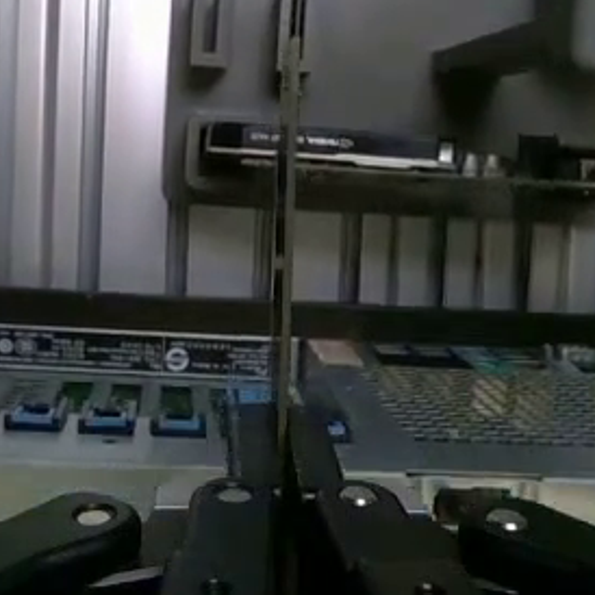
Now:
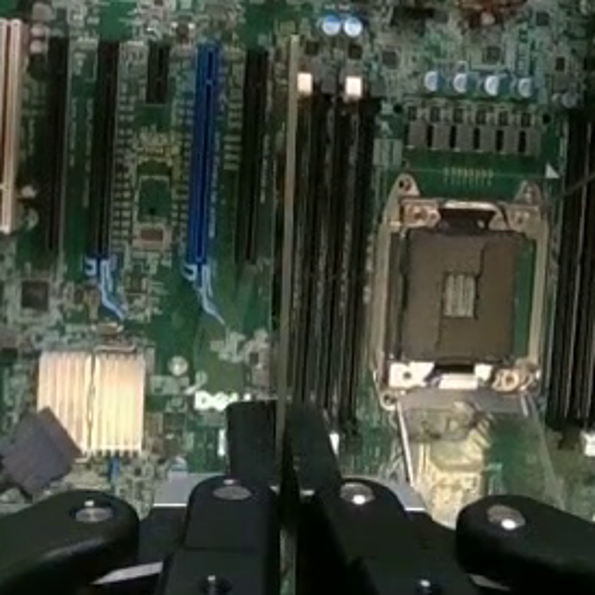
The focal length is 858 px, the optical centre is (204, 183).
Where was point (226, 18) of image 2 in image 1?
hidden
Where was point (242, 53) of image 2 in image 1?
hidden
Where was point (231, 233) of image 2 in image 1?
out of view
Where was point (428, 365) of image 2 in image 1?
out of view
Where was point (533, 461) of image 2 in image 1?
out of view
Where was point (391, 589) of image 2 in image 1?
on the gripper
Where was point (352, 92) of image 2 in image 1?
hidden
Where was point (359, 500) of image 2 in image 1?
on the gripper
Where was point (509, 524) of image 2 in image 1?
on the gripper
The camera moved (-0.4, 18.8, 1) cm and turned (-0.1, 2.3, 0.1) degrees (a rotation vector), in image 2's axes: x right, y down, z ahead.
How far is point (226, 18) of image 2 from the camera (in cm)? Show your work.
Match in image 1: hidden, so can't triangulate
Estimated depth ≈ 36.2 cm
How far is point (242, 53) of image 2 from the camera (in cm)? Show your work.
Match in image 1: hidden, so can't triangulate
Estimated depth ≈ 36.3 cm
